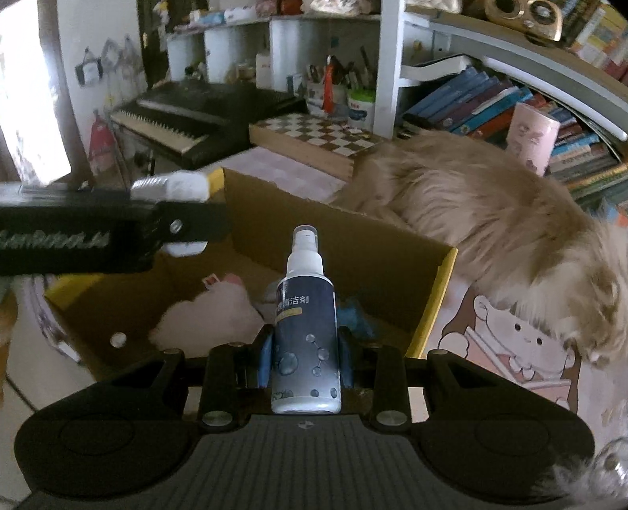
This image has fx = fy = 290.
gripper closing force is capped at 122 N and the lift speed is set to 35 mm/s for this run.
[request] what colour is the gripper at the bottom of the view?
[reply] black
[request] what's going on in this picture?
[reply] a gripper is holding up a small spray bottle in front of an open box on a cluttered table, with a fluffy animal lying beside it and books and a keyboard behind.
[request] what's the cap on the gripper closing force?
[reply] 122 N
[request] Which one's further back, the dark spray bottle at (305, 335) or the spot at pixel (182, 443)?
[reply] The dark spray bottle at (305, 335) lies farther out.
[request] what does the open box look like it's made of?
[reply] cardboard
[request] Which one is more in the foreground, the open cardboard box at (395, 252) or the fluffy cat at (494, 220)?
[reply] The nearer one is the open cardboard box.
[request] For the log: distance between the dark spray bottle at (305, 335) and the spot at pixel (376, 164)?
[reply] ~13.0 in
